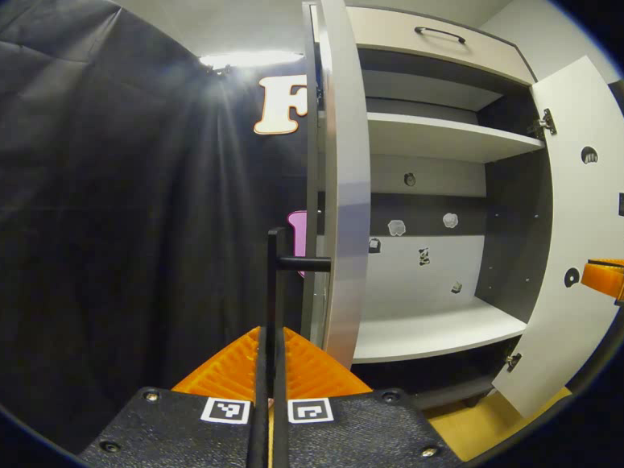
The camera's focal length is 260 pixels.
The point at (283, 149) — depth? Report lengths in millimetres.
818 mm
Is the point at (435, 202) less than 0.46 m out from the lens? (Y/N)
N
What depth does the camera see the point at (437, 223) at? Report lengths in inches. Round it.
24 in
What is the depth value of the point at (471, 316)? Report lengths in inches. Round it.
20 in
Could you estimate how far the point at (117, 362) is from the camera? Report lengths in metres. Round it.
0.44 m
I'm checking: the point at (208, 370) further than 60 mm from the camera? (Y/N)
Y
